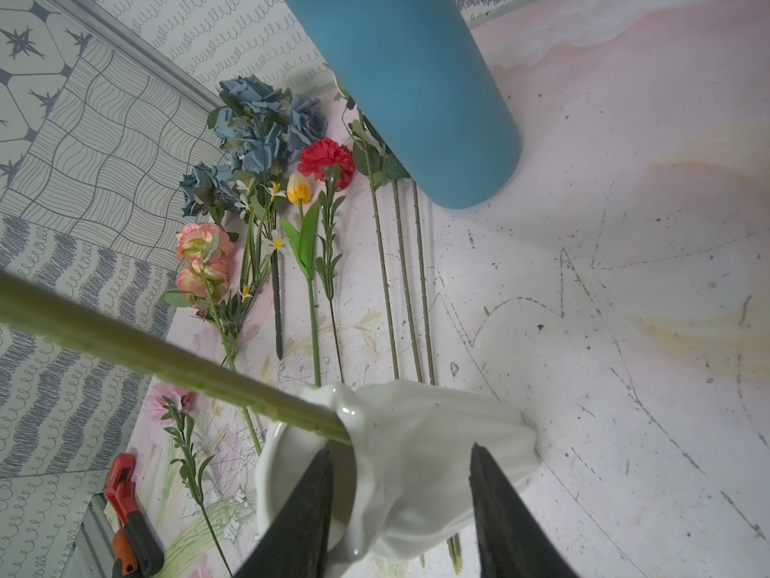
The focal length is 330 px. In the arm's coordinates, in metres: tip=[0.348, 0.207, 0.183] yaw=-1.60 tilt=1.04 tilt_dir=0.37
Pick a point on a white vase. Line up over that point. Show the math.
White vase: pixel (440, 449)
Going straight down, the gripper lands at: (400, 466)
Gap right in the image ≈ -0.006 m, after correcting for the viewing angle (in raw pixels, the point is right of the landing spot)
Gap up in the image ≈ 0.005 m
Image right, in the arm's axes = (cos(yaw), sin(yaw)) = (cos(-1.60), sin(-1.60)) = (-0.029, -1.000)
Image up, in the arm's axes = (-sin(yaw), cos(yaw)) = (1.000, -0.029)
Move = gap right * image right + gap up * image up = -0.006 * (-0.029, -1.000) + 0.005 * (1.000, -0.029) = (0.005, 0.006) m
Goal = tip + move = (0.348, 0.207) + (0.005, 0.006) = (0.353, 0.213) m
Length of the move = sqrt(0.005^2 + 0.006^2) = 0.008 m
Lined up to begin with (within 0.02 m)? 0.008 < 0.02, so yes
